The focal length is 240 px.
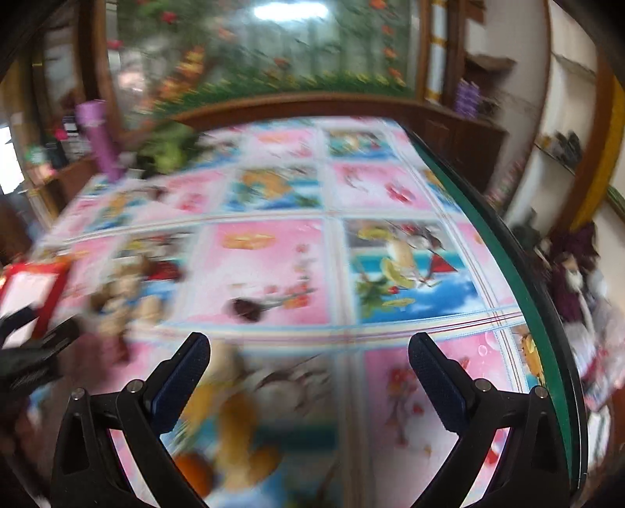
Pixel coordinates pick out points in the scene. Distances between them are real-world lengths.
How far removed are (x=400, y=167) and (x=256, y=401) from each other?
0.39 metres

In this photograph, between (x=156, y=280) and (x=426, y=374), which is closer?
(x=426, y=374)

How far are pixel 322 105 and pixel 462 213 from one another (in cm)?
105.4

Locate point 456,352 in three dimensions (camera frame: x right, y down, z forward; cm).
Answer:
(11.5, 7.0, 15.5)

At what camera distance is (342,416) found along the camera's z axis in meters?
0.13

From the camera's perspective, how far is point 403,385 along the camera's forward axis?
143mm

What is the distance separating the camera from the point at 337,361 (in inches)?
6.27

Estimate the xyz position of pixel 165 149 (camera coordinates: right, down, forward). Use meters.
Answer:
(-0.261, -0.206, 0.341)

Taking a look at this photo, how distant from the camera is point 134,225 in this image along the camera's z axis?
0.918 ft

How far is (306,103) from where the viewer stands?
3.314 ft

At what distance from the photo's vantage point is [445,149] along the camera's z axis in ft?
3.58

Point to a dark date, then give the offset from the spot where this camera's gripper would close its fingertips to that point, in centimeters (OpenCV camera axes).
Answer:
(244, 308), offset (-5.4, 0.0, 6.2)

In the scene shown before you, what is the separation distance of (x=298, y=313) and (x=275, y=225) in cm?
11.3

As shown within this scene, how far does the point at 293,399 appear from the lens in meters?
0.14

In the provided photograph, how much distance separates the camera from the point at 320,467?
0.354 ft

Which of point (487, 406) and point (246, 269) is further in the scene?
point (246, 269)

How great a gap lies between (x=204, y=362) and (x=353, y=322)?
0.12m

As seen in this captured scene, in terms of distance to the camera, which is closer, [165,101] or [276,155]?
[276,155]
